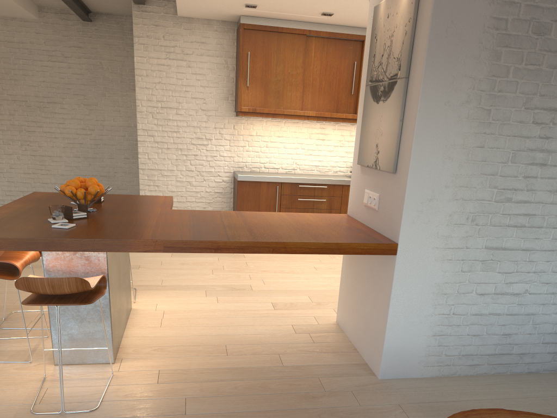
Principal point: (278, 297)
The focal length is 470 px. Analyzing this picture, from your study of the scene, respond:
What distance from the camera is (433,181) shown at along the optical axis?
2743mm

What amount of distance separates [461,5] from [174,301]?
3052mm

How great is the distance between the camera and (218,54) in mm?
6319

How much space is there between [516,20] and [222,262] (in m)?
3.78

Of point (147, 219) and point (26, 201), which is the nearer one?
point (147, 219)

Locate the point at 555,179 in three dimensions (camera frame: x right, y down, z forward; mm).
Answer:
(1675, -712, 2872)

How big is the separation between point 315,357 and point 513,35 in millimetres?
2254

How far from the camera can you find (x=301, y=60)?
613 centimetres

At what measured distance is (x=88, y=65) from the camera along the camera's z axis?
7442 millimetres

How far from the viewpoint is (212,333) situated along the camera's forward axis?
368 centimetres

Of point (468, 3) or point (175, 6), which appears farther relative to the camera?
point (175, 6)

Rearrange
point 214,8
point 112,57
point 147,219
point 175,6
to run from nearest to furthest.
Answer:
point 147,219 < point 214,8 < point 175,6 < point 112,57

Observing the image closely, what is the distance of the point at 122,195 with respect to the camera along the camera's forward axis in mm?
4034

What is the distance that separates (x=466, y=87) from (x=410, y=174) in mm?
541

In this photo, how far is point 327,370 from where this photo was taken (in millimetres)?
3220

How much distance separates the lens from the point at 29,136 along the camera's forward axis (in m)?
7.64

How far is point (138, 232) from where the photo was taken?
8.93 ft

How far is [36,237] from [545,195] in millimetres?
2945

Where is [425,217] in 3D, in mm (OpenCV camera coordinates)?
(869, -474, 2810)

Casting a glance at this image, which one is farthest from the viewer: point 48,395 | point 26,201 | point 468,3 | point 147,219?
point 26,201

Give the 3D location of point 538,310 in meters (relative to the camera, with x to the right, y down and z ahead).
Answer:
(1.74, 0.09, 3.18)

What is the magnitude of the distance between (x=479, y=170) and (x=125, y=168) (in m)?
6.64

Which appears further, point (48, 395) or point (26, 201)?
point (26, 201)
